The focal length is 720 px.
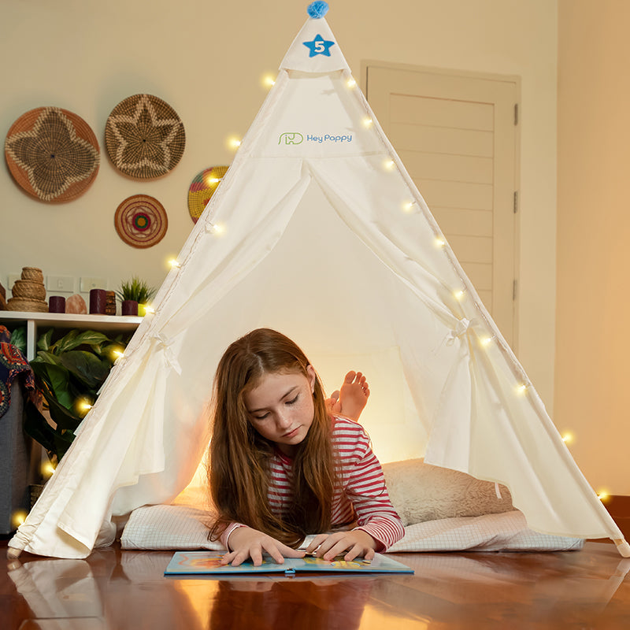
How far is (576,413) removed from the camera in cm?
341

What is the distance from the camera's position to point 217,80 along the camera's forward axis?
3529 mm

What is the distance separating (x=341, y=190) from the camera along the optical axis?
187 centimetres

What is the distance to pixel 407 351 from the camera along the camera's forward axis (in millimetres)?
2295

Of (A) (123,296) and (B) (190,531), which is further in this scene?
(A) (123,296)

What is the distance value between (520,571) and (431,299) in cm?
67

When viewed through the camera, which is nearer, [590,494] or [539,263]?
[590,494]

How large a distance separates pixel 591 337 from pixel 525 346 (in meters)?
0.42

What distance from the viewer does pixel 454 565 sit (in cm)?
153

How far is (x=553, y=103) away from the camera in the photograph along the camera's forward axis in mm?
3859

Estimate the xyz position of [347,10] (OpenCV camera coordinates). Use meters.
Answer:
(0.17, -1.56, 3.68)

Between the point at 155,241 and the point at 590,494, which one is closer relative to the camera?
the point at 590,494

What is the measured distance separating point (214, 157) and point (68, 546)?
2.32 meters

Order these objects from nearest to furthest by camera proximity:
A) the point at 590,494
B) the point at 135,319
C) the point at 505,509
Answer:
the point at 590,494 < the point at 505,509 < the point at 135,319

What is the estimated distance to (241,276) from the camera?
1.89 meters

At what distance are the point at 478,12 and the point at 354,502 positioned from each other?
3016 millimetres

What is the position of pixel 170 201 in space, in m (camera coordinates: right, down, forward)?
(-0.70, -0.55, 3.45)

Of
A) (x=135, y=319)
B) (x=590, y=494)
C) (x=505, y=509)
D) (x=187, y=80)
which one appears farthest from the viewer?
(x=187, y=80)

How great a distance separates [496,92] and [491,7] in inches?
18.4

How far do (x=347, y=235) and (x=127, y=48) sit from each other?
1780 mm

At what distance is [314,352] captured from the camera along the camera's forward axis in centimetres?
251

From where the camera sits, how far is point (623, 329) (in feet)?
9.88

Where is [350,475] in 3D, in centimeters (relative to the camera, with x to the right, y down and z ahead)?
(9, 39, 175)
